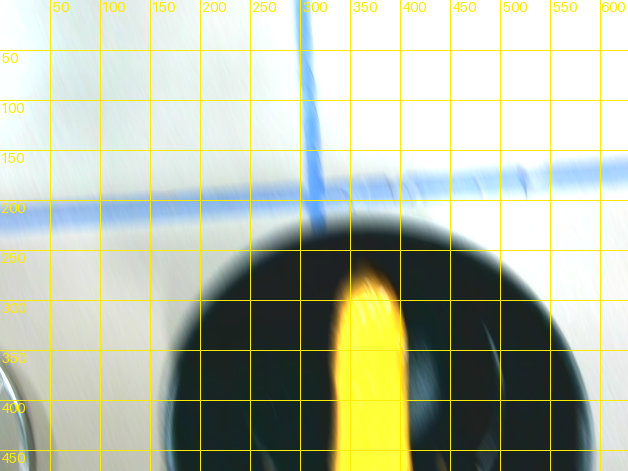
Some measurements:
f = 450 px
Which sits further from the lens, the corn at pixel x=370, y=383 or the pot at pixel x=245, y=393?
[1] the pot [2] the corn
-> 1
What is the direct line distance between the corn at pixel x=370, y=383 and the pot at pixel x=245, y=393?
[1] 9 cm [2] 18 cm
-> 1
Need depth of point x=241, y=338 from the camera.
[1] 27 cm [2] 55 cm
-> 1
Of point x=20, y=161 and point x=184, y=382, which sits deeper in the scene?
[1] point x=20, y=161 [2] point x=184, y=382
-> 1
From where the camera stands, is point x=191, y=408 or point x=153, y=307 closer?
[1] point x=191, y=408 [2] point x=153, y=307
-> 1
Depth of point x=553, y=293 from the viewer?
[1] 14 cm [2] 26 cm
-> 2
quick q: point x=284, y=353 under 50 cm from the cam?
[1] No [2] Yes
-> 2
